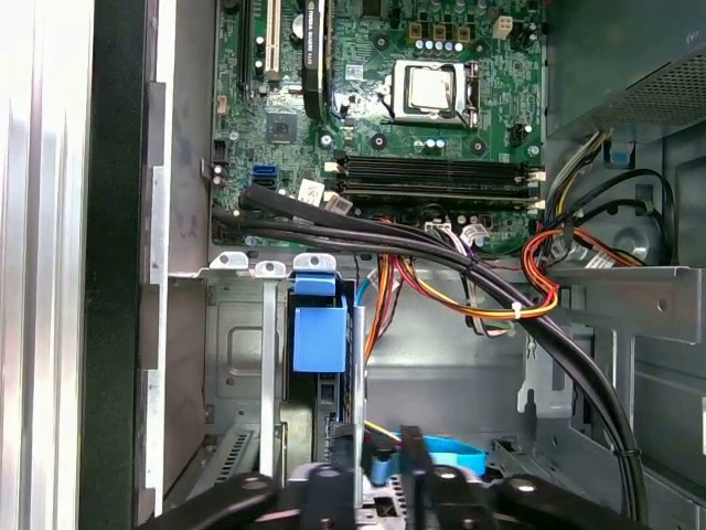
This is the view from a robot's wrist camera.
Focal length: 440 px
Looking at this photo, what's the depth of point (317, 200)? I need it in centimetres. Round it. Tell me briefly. The range from the camera to point (317, 200) is 25 cm.
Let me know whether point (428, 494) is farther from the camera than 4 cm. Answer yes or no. yes
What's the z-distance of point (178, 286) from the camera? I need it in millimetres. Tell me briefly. Point (178, 286) is at a depth of 260 mm.
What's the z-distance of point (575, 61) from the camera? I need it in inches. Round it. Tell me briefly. Point (575, 61) has a depth from the camera of 12 in.
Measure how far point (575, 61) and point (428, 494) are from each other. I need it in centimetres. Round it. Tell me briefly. Going straight from point (575, 61) to point (428, 494) covers 32 cm.
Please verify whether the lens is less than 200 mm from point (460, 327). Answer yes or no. no
